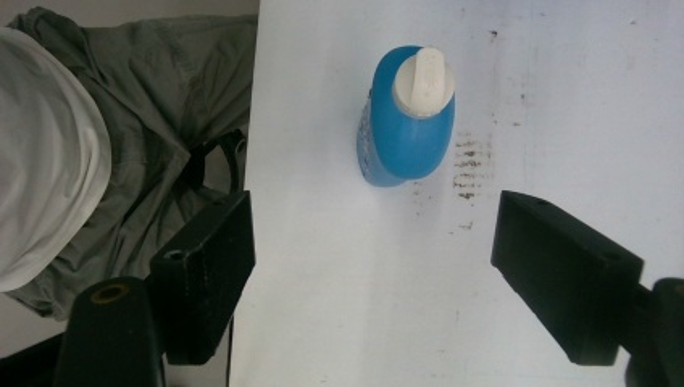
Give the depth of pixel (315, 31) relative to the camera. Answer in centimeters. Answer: about 37.5 centimeters
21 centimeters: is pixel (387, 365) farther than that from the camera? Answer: yep
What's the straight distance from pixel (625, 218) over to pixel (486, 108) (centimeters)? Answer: about 19.2 centimeters
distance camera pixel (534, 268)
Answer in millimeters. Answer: about 84 millimeters
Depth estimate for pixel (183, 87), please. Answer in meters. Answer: about 0.464 meters
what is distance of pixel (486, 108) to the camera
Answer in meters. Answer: about 0.376 meters
